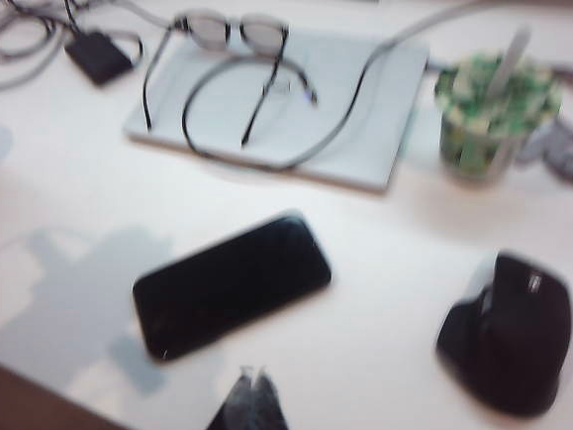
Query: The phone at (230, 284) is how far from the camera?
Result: 38.4 centimeters.
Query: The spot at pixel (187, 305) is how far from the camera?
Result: 38.0 centimeters.
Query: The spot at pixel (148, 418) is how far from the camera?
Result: 34.7 centimeters.
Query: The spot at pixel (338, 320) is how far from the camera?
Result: 36.6 centimeters.
